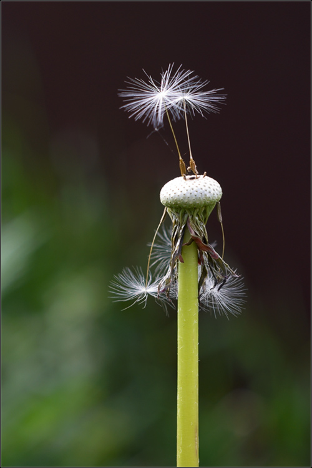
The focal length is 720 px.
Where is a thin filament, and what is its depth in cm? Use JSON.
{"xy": [153, 243], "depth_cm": 14.3}
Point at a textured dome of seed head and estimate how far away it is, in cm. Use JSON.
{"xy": [191, 192], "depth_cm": 12.3}
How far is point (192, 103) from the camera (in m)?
0.168
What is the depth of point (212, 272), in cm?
13.4
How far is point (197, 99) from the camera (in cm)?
17.1
